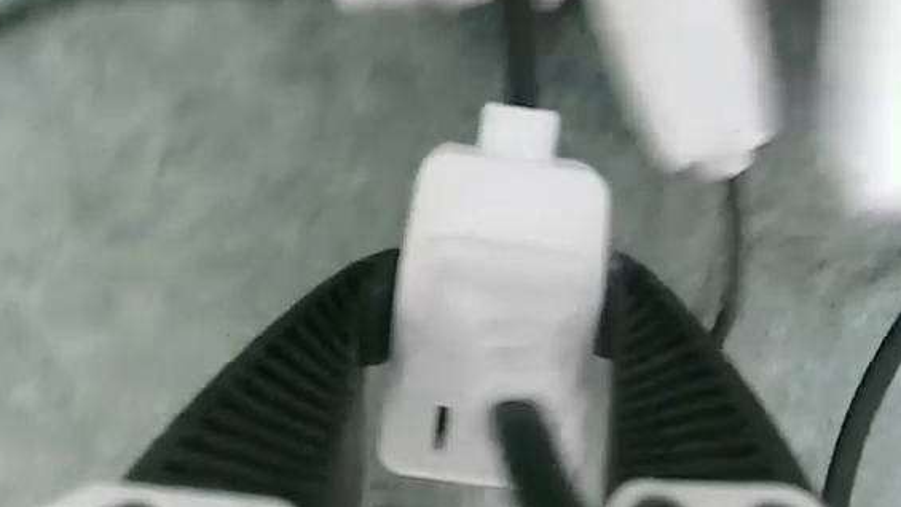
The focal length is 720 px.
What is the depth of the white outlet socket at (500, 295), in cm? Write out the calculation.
Physical span ≈ 3.2 cm
Edge pixels: (396, 290), (603, 301)
Span in pixels = √((603 - 396)² + (301 - 290)²) = 207 px
Depth = focal length × physical span / span in pixels = 720 × 3.2 / 207 = 11.1 cm
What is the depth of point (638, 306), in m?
0.11
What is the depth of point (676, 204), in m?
0.16
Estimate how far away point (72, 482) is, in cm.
19.9
